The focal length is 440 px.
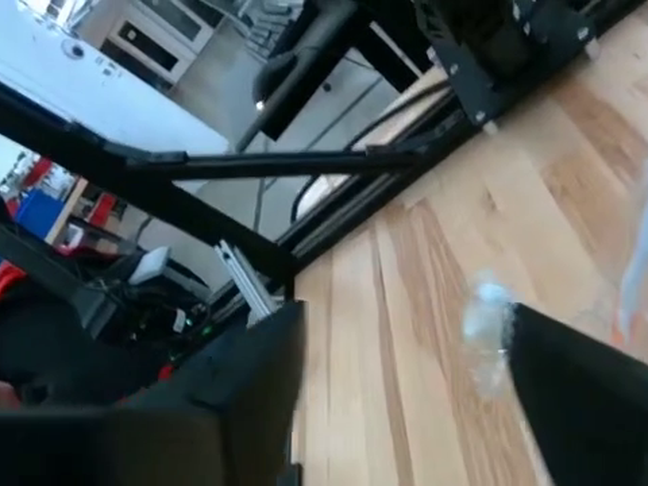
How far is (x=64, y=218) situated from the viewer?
131.25 inches

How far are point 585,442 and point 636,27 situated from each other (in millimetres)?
411

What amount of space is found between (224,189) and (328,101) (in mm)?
1418

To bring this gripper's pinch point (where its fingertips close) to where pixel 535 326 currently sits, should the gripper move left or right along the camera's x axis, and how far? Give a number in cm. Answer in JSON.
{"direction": "right", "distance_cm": 2.2}

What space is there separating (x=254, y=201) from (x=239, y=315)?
2.669 m

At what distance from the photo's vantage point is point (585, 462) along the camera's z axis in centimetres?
6.8

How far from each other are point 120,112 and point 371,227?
4178 millimetres

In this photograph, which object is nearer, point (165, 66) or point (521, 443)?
point (521, 443)

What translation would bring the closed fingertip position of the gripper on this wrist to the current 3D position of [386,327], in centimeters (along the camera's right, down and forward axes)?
(3.9, 6.0, 29.9)

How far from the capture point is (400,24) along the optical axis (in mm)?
821

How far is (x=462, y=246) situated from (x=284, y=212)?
2.444 meters

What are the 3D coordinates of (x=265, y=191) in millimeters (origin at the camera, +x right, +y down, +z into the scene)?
(-415, -374, 3197)

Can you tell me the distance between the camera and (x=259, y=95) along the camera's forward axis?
0.852 metres

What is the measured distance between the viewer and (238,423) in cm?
6.4

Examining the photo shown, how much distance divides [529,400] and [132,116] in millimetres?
4544

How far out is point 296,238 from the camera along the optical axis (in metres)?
0.601

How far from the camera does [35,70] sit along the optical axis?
377.9cm

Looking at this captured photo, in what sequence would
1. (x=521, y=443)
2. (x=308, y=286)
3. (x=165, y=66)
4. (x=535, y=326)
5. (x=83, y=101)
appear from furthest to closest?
(x=165, y=66) → (x=83, y=101) → (x=308, y=286) → (x=521, y=443) → (x=535, y=326)

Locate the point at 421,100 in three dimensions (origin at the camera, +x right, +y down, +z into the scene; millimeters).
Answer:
(122, -177, 534)

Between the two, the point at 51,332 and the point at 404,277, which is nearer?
the point at 404,277

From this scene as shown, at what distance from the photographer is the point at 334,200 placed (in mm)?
562

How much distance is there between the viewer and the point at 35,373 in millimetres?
1377

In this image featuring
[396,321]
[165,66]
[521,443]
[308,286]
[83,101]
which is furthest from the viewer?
[165,66]

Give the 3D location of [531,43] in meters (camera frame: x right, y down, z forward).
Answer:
(0.191, -0.184, 0.385)

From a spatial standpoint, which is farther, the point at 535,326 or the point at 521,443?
the point at 521,443

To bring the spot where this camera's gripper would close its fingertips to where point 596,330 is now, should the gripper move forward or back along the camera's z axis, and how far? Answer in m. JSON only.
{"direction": "forward", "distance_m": 0.151}

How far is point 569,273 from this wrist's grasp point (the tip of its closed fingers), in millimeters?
237
